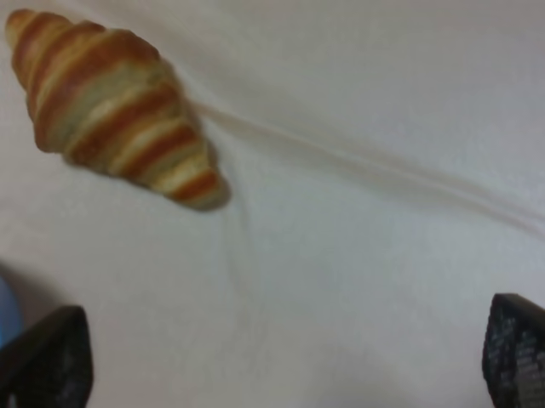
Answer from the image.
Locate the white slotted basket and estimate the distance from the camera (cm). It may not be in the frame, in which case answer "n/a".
n/a

